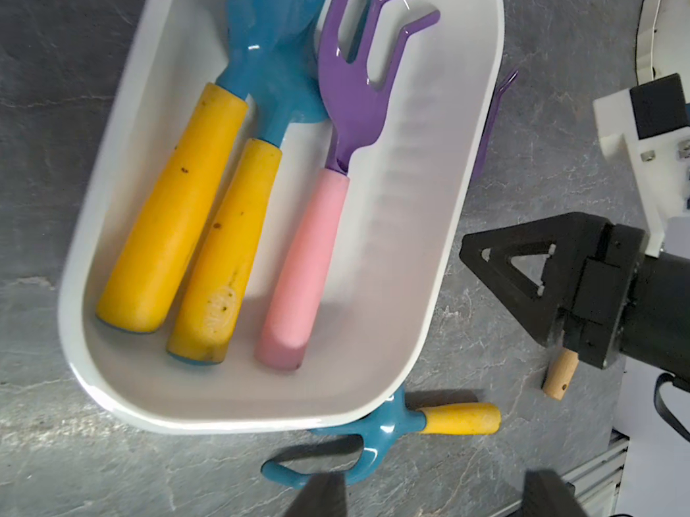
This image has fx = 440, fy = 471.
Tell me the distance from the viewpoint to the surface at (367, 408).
Maybe 226 millimeters.
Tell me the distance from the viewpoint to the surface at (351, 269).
Maybe 282 millimeters.
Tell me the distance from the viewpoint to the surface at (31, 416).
Maybe 211 millimeters.
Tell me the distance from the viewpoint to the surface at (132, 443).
Maybe 235 millimeters.
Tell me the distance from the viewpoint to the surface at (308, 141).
Maybe 252 millimeters.
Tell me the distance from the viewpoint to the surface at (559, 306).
Maybe 200 millimeters.
